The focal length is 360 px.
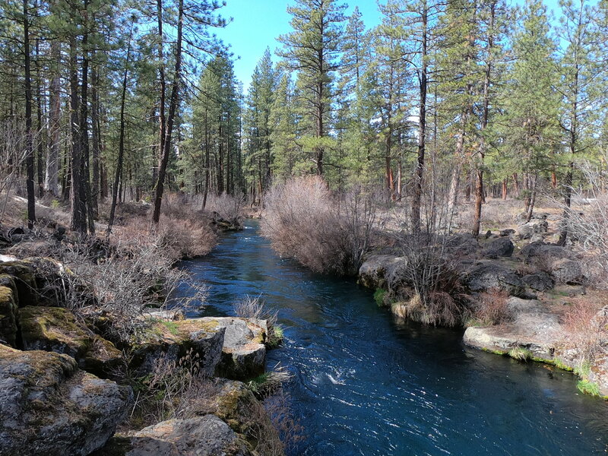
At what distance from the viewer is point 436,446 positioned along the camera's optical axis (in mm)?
5469

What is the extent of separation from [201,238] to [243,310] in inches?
402

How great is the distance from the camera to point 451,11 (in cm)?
1573

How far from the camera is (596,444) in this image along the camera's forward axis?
5.57 meters

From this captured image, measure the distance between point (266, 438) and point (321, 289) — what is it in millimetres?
9576

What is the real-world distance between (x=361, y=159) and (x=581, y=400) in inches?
910

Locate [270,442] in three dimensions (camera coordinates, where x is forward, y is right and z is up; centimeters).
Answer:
(421, -39, -252)

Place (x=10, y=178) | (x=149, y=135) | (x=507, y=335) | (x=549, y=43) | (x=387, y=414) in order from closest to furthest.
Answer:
(x=387, y=414) → (x=10, y=178) → (x=507, y=335) → (x=549, y=43) → (x=149, y=135)

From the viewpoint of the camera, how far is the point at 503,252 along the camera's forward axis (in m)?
14.2

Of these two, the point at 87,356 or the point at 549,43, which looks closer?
the point at 87,356

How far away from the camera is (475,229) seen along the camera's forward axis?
1864cm

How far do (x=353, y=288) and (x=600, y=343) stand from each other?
7.99m

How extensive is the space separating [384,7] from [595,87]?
949 centimetres

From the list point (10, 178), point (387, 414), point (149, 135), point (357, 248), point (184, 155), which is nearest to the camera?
point (387, 414)

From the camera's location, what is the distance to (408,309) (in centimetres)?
1105

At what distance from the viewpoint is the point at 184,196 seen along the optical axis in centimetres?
2839

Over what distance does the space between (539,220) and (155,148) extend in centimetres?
2509

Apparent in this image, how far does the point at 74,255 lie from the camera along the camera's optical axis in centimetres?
596

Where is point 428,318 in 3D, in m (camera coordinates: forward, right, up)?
(10.64, 3.70, -2.68)

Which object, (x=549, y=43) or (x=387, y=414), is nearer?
(x=387, y=414)

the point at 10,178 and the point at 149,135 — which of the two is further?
the point at 149,135

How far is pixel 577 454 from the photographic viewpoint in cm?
536

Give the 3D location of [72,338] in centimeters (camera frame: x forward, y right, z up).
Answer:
(407, -263, -126)
